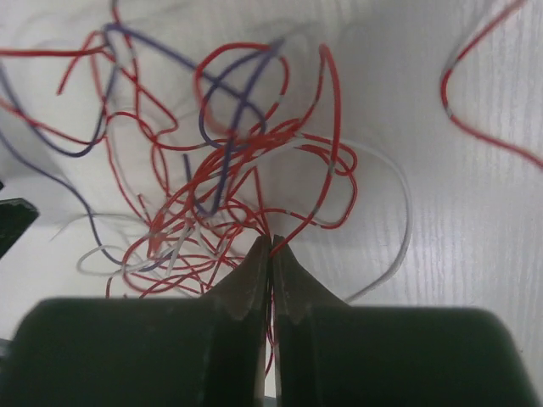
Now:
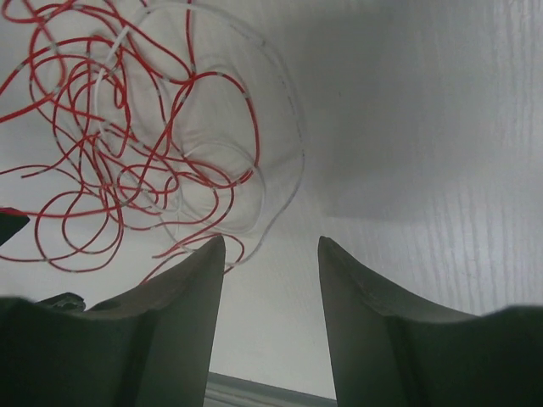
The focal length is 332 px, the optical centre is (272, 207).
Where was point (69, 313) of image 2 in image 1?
on the gripper
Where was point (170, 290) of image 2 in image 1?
on the gripper
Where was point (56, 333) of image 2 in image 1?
on the gripper
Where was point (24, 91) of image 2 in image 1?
out of view
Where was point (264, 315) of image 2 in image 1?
hidden
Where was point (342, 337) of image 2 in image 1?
on the gripper
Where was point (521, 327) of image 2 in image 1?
on the gripper
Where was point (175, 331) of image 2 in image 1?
on the gripper
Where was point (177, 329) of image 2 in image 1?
on the gripper
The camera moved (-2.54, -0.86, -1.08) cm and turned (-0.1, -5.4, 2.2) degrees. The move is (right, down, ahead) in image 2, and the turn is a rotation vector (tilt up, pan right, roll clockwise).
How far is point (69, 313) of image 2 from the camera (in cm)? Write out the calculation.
Match in image 1: it moves with the camera, so can't triangulate
Estimated depth ≈ 4.1 cm
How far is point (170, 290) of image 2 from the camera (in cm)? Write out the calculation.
Match in image 1: it moves with the camera, so can't triangulate
Estimated depth ≈ 8.4 cm
